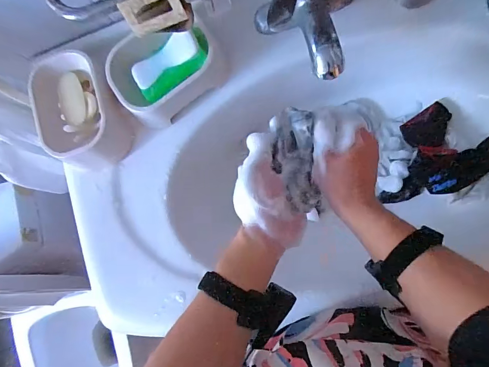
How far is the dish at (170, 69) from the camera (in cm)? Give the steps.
Edge pixels: (121, 105), (212, 34)
Actual size ≈ 15.9 cm
Size in pixels = √((212 - 121)² + (105 - 34)²) = 115 px
Focal length ≈ 330 px
Depth = focal length × actual size / size in pixels = 330 × 15.9 / 115 = 45.6 cm
